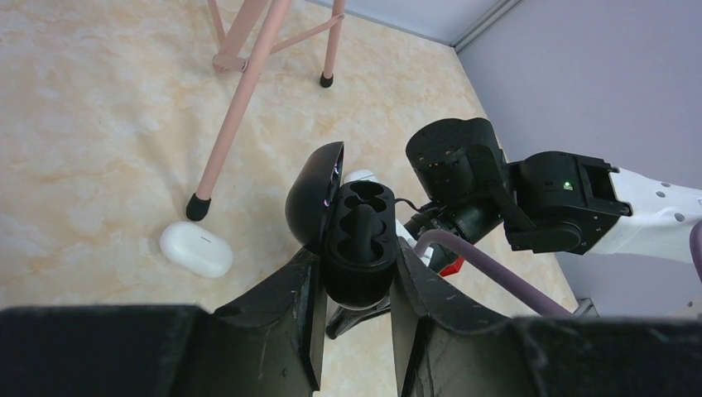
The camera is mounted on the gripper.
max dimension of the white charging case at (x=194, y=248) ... 0.07m.
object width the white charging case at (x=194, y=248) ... 0.04m.
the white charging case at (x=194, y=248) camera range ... 0.32m.
